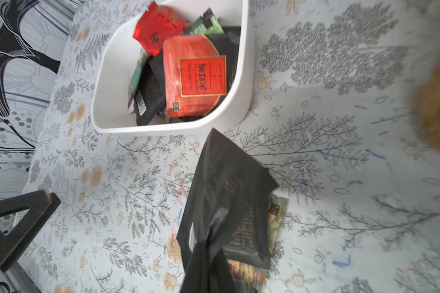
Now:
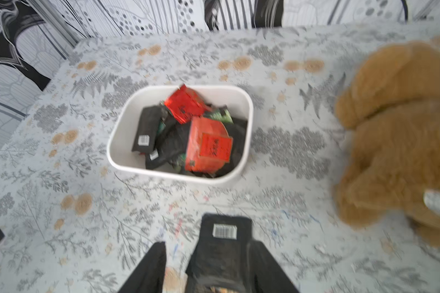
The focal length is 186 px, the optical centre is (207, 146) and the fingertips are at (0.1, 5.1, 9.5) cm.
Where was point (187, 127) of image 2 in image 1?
[161, 58]
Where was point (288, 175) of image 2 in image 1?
[324, 93]
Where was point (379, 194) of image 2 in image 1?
out of view
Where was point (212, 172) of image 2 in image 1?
[205, 113]
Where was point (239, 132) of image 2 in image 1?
[233, 42]
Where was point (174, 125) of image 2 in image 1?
[147, 61]
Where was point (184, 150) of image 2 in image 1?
[164, 92]
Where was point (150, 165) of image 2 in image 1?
[140, 122]
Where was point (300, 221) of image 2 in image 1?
[347, 161]
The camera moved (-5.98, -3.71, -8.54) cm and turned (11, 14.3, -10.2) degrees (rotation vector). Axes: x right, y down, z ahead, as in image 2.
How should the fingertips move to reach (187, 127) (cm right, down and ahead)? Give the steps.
Same point in image 1: (161, 58)
Lens distortion: small
With the camera's turn undone = (161, 58) rotated by (-11, -14.3, 10.2) degrees = (127, 82)
Shift in x = 127 - 187 = -60 px
Pixels from centre = 127 - 207 = -80 px
Depth = (focal length * move right - pixels from centre * move ahead) / shift = (186 * (-5.98) - (-80) * (-8.54)) / (-60) = (-1112.28 - 683.2) / (-60) = -1795.48 / (-60) = 29.9 cm
Right of the camera ~ -3.2 cm
Down from the camera ~ -2.8 cm
From the fingertips = (right, down, depth) - fingertips = (-3.2, -2.8, 29.9) - (0.1, 5.1, 9.5) = (-3.3, -7.9, 20.4) cm
Between the fingers? no
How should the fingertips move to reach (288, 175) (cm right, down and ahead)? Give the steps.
Same point in image 1: (324, 93)
Lens distortion: small, but non-square pixels can throw off triangulation
Estimated depth ~ 29.7 cm
Right of the camera ~ 13.0 cm
Down from the camera ~ 4.3 cm
From the fingertips = (right, down, depth) - fingertips = (13.0, 4.3, 29.7) - (0.1, 5.1, 9.5) = (12.9, -0.8, 20.2) cm
Between the fingers? no
